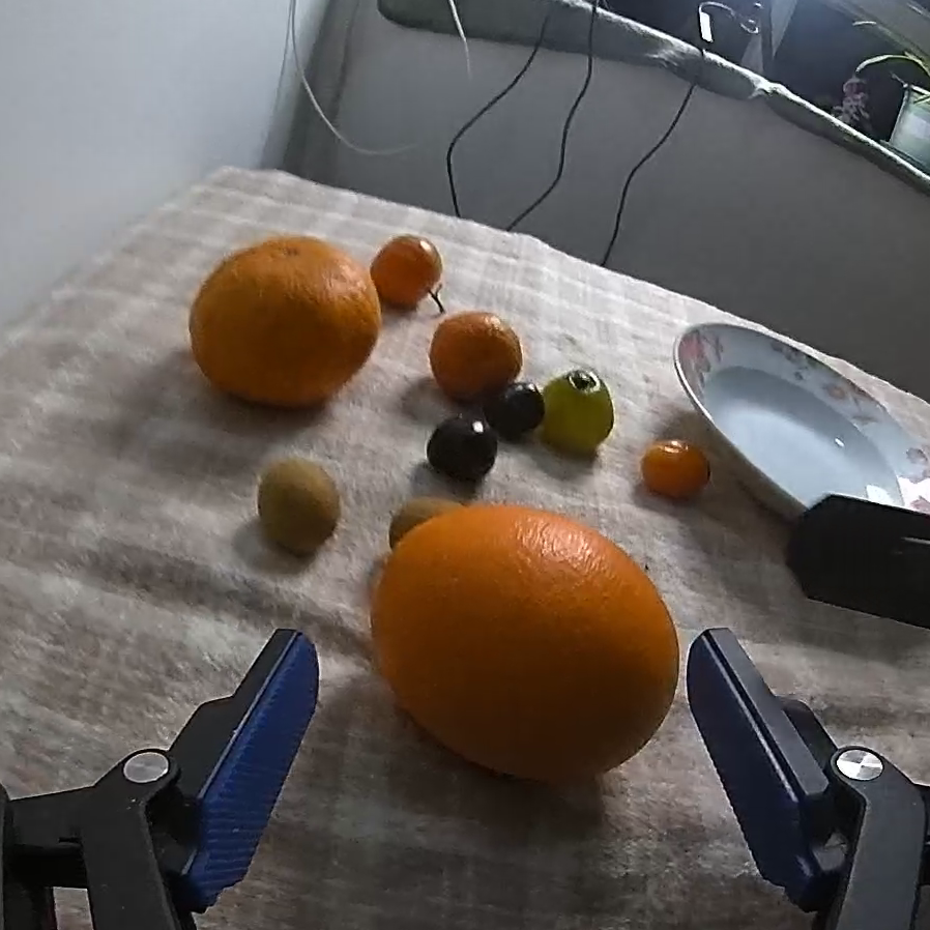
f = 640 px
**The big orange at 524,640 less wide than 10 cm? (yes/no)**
Yes.

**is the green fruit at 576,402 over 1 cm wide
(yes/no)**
Yes.

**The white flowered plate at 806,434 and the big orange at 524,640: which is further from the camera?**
white flowered plate

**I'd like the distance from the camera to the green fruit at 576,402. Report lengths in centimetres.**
26.1

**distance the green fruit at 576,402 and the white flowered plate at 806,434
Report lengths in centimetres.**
16.5

